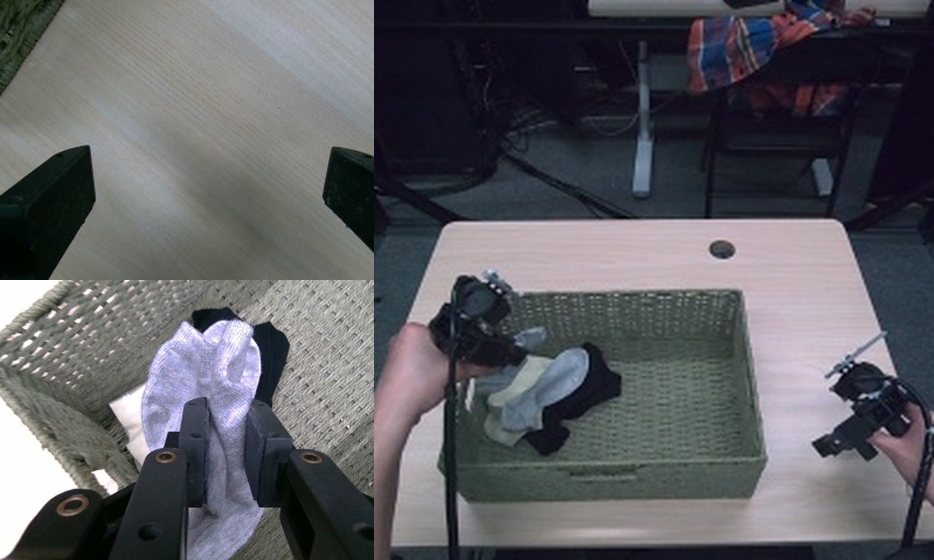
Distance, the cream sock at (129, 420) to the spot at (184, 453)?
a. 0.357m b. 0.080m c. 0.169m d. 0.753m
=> c.
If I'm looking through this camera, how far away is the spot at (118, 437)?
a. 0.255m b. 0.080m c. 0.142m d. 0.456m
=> a.
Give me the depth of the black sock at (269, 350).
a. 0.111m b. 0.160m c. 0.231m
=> c.
